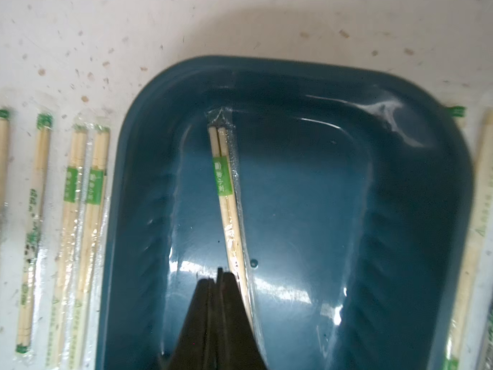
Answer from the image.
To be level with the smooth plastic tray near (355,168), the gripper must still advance 8 cm.
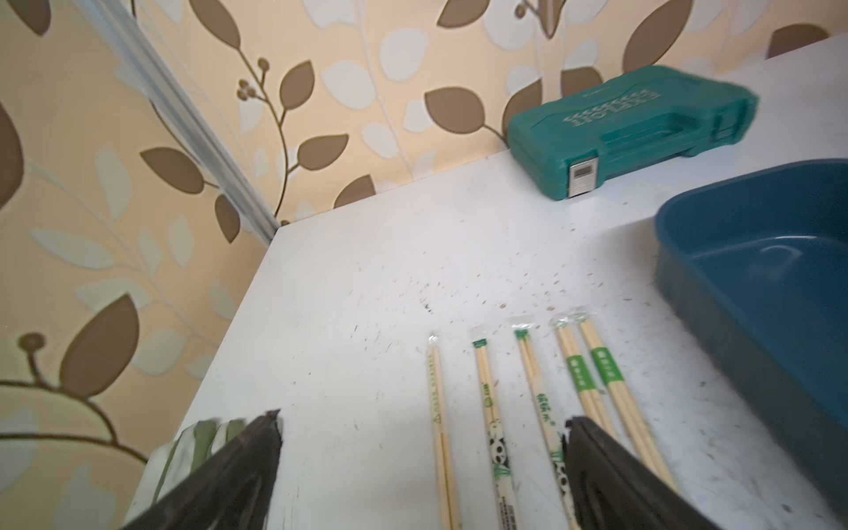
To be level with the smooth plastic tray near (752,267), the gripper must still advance 16 cm.
